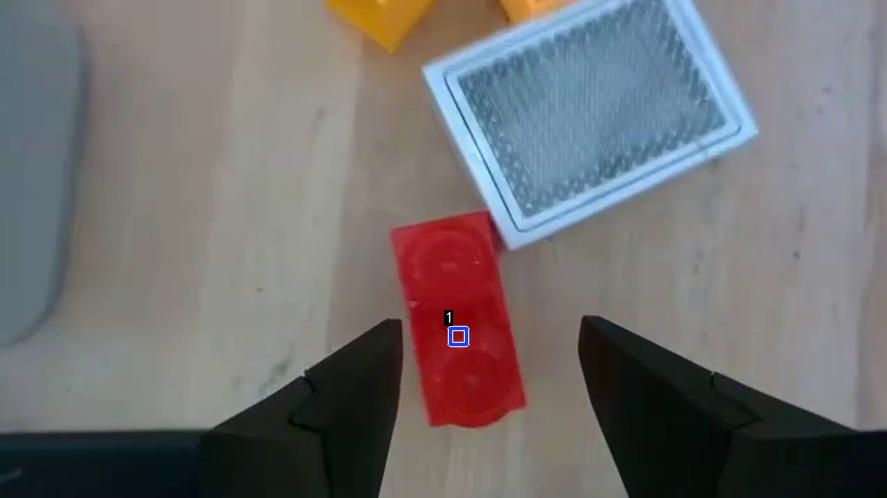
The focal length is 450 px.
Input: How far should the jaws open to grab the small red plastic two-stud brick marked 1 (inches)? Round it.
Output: about 1 in
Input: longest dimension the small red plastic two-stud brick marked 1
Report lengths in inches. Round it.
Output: about 2 in
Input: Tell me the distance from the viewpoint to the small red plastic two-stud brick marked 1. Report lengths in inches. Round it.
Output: about 5 in
